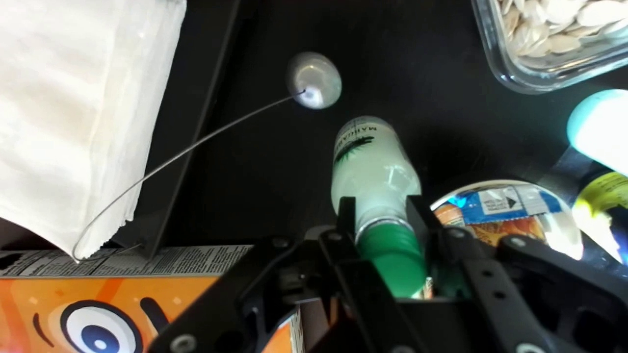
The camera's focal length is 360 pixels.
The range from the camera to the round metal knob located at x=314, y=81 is 0.241 metres.
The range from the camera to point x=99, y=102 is 0.186 metres.
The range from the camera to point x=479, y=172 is 0.258 metres.
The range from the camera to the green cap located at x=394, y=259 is 0.132 metres.
